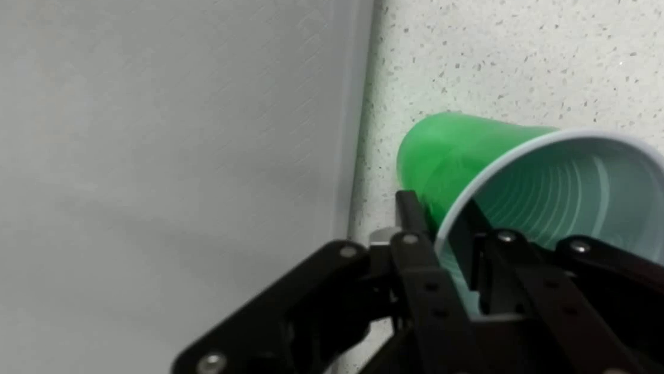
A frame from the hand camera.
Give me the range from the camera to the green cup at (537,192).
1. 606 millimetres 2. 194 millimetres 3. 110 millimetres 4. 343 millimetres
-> 2
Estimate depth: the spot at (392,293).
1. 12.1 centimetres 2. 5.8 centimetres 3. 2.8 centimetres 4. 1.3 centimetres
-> 1
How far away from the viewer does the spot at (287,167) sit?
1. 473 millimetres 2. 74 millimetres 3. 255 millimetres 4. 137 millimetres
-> 3
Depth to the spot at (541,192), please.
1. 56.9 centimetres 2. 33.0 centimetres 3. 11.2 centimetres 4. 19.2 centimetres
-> 4
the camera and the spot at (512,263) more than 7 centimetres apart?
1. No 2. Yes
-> 2
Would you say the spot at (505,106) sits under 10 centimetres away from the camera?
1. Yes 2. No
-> 2
